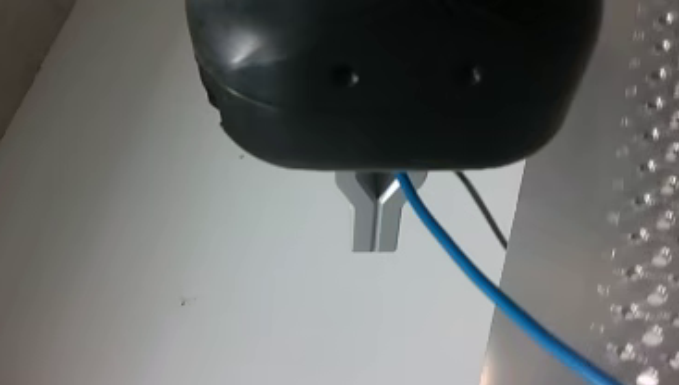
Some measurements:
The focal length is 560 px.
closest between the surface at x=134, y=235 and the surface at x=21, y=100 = surface at x=134, y=235
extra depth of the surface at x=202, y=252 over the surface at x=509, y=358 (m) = 1.04
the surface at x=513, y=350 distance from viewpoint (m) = 0.28
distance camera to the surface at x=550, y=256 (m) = 0.30
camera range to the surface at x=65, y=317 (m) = 1.44
